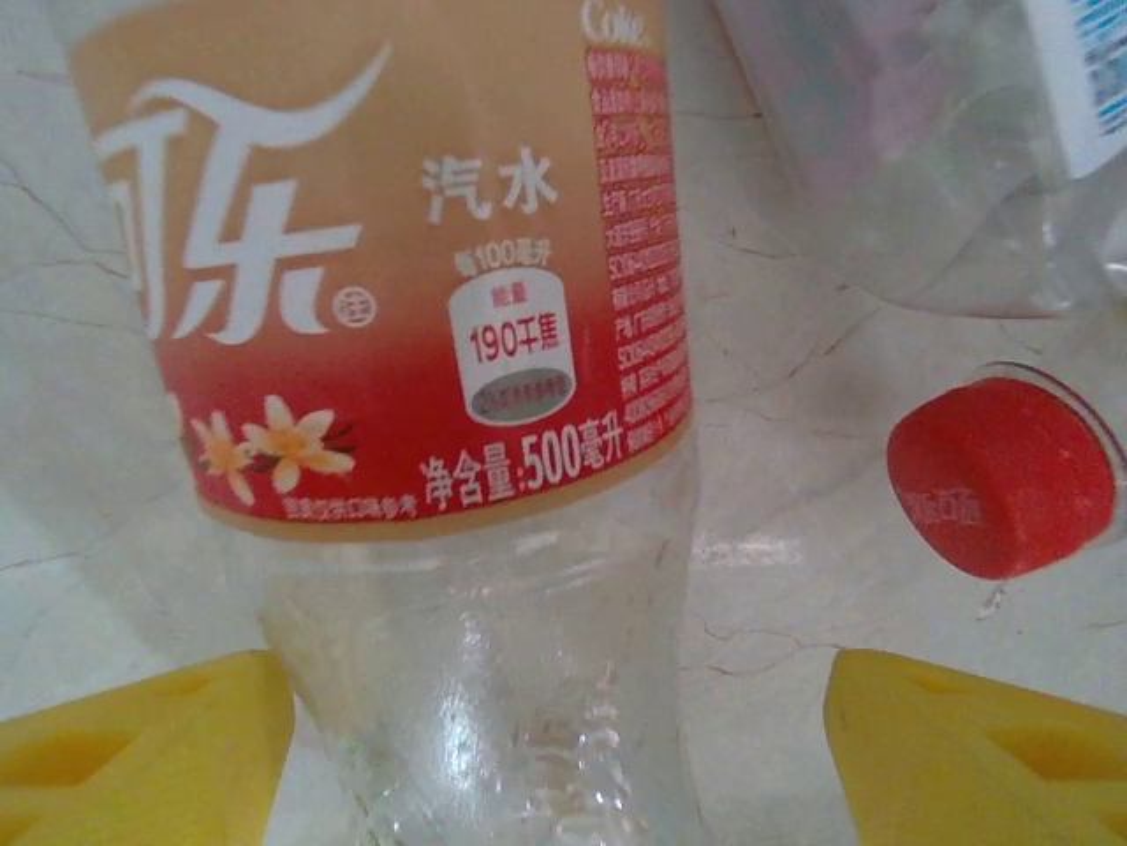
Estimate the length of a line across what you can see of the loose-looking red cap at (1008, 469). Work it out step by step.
True size ≈ 2.9 cm
Edge pixels: (959, 388), (1063, 560)
Size in pixels = √((1063 - 959)² + (560 - 388)²) = 201 px
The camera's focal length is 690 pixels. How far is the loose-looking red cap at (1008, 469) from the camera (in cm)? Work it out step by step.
Distance = focal length × true size / size in pixels = 690 × 2.9 / 201 = 10.0 cm
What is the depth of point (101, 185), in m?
0.101
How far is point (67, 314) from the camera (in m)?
0.106
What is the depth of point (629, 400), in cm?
6.5
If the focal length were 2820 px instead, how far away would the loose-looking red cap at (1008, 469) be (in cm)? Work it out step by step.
Distance = focal length × true size / size in pixels = 2820 × 2.9 / 201 = 40.7 cm
